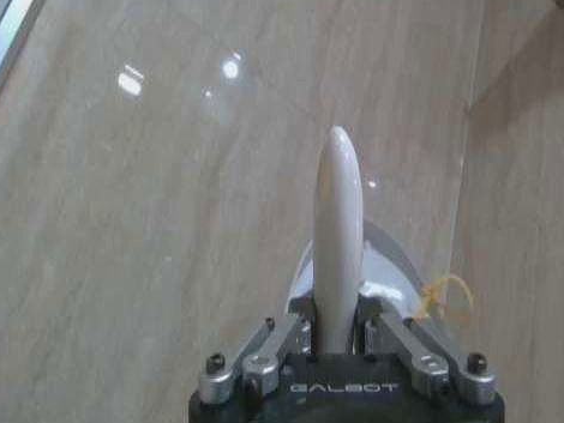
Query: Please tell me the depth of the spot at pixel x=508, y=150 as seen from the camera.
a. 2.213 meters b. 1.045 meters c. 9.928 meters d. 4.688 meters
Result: b. 1.045 meters
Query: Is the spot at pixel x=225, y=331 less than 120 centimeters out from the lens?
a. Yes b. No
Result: a. Yes
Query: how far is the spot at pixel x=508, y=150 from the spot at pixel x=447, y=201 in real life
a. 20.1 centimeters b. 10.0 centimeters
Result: a. 20.1 centimeters
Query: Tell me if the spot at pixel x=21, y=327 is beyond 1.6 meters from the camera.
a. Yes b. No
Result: b. No
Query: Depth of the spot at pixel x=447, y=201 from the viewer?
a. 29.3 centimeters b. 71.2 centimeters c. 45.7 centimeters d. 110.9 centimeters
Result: d. 110.9 centimeters
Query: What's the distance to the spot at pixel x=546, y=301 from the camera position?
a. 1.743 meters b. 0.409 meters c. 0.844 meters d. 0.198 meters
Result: c. 0.844 meters
